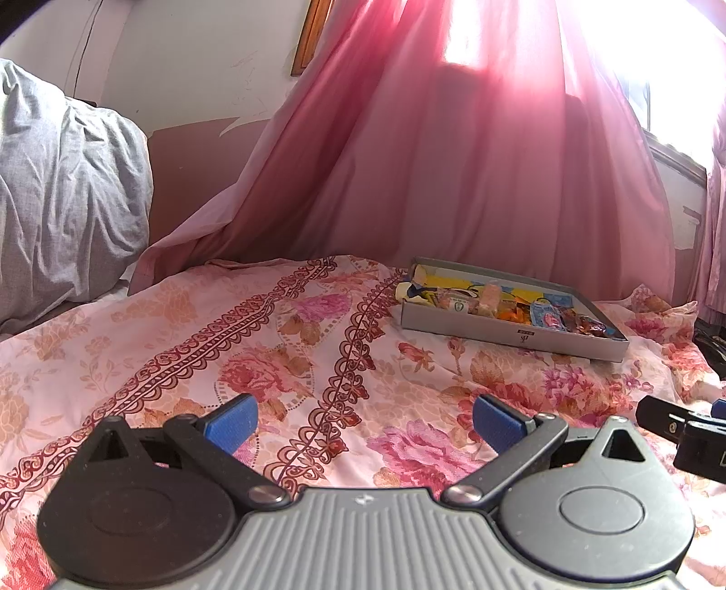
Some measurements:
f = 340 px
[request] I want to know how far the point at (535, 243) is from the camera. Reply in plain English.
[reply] The estimated depth of the point at (535, 243) from the camera is 72.2 centimetres.
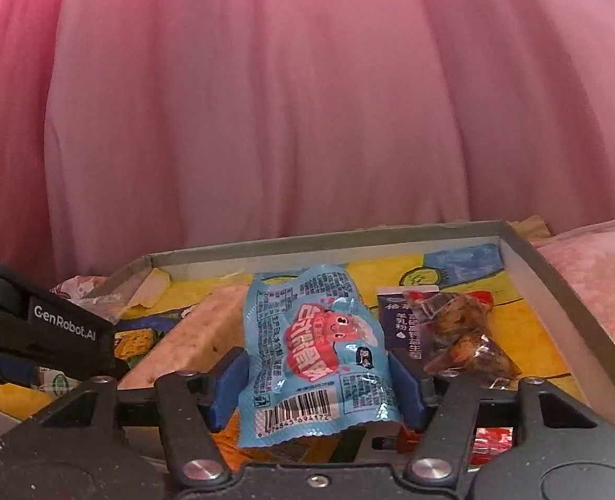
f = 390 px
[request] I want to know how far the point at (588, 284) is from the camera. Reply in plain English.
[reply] The estimated depth of the point at (588, 284) from the camera is 20.2 centimetres.
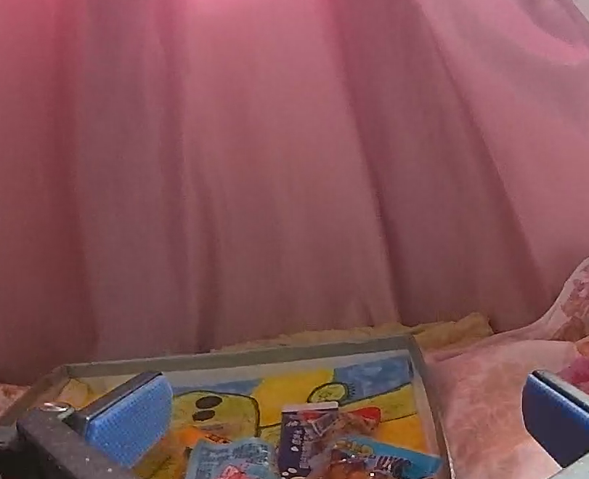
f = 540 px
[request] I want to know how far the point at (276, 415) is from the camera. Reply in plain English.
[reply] The estimated depth of the point at (276, 415) from the camera is 42.8 centimetres.
